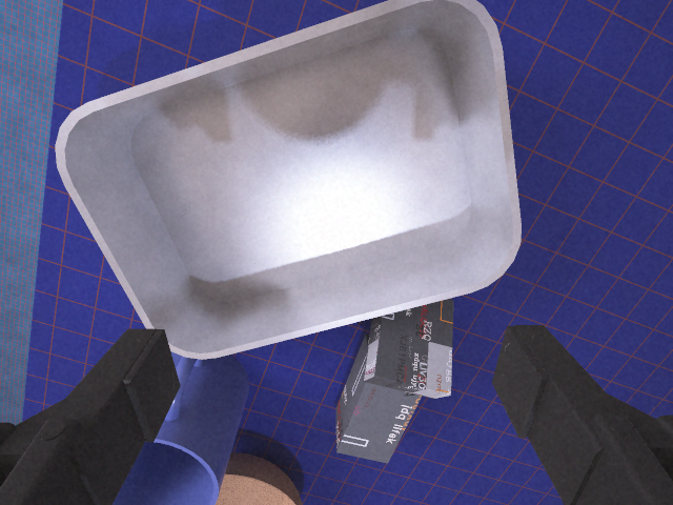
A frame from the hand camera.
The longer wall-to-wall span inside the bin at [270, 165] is 0.22 metres.
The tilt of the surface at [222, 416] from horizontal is 90 degrees.
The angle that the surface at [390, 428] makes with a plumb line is 90 degrees.
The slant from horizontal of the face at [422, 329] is 50 degrees.
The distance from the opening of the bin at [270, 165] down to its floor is 0.07 metres.
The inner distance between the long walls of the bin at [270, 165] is 0.15 metres.
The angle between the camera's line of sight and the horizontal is 68 degrees.
